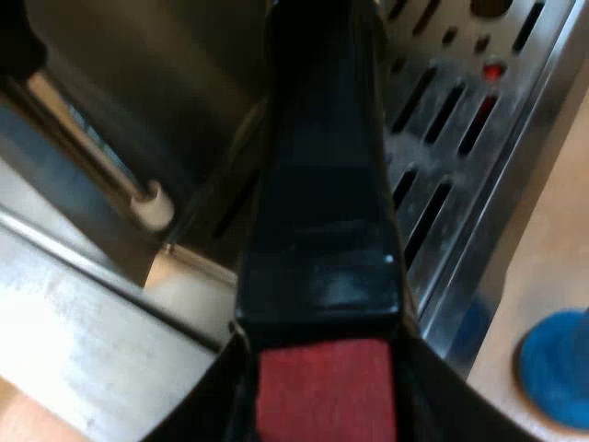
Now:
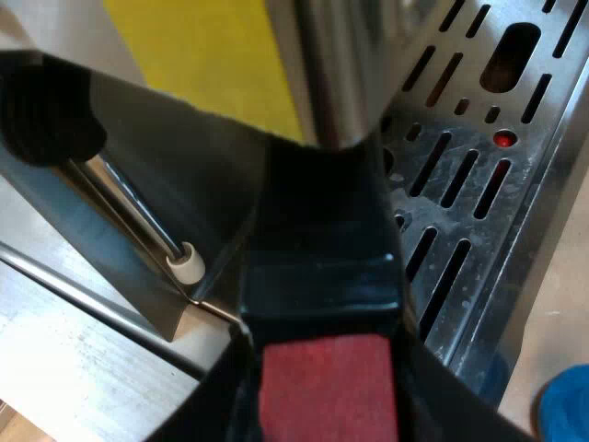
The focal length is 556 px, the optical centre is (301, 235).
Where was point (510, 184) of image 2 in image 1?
[496, 120]
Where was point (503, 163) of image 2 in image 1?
[490, 98]
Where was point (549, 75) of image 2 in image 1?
[543, 2]
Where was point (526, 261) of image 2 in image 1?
[510, 201]
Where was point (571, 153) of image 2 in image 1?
[563, 87]
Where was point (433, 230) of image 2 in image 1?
[414, 170]
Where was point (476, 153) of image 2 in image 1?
[461, 88]
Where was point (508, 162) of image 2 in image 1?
[495, 97]
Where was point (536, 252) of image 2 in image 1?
[520, 192]
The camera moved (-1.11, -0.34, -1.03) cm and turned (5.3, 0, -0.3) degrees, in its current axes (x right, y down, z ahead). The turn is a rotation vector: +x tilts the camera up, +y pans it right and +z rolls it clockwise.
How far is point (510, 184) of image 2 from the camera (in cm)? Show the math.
Match in image 1: (496, 120)
Lens distortion: small
Corrected for the turn = (496, 120) rotated by (-5.3, 0, 0.3) degrees = (494, 174)
Parallax in x = 494 - 510 = -16 px
Pixels from centre = 494 - 301 = 193 px
Depth = (focal length × move right - pixels from centre × move ahead) / parallax = (556 × (-1.11) - 193 × (-1.03)) / (-16) = (-617.16 - (-198.79)) / (-16) = -418.37 / (-16) = 26.1 cm
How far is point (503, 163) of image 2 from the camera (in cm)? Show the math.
Match in image 1: (490, 98)
Lens distortion: small
Corrected for the turn = (490, 98) rotated by (-5.3, 0, 0.3) degrees = (487, 152)
Parallax in x = 487 - 503 = -16 px
Pixels from centre = 487 - 301 = 186 px
Depth = (focal length × move right - pixels from centre × move ahead) / parallax = (556 × (-1.11) - 186 × (-1.03)) / (-16) = (-617.16 - (-191.58)) / (-16) = -425.58 / (-16) = 26.6 cm
